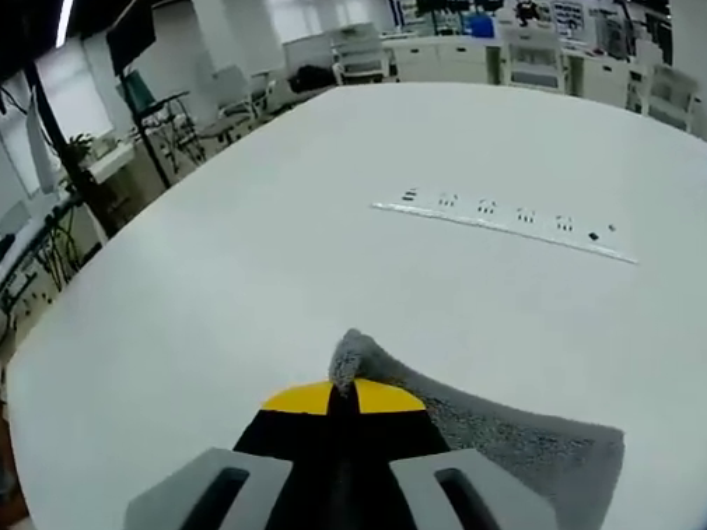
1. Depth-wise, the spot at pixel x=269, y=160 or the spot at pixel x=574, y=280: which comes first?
the spot at pixel x=574, y=280
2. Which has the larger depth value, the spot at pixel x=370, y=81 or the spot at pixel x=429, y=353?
the spot at pixel x=370, y=81
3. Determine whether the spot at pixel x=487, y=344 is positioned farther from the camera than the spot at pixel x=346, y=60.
no
